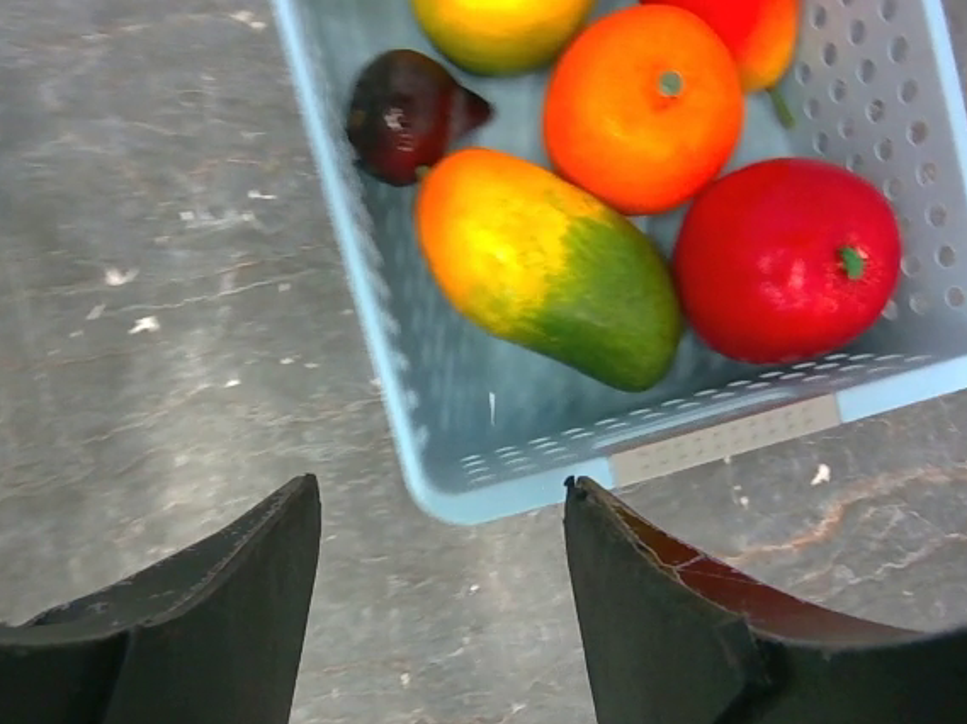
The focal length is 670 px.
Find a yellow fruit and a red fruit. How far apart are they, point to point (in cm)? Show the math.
Yellow fruit: pixel (495, 38), depth: about 24.9 cm
Red fruit: pixel (791, 242), depth: about 22.9 cm
Offset in the image plane: about 13.1 cm
Depth offset = 24.9 - 22.9 = 2.0 cm
Straight-line distance = sqrt(offset in the image plane^2 + depth offset^2) = sqrt(13.1^2 + 2.0^2) = 13.3 cm
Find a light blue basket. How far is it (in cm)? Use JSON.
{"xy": [491, 420], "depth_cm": 29.5}
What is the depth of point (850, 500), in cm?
30.5
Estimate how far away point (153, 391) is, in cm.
29.4
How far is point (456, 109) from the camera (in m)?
0.26
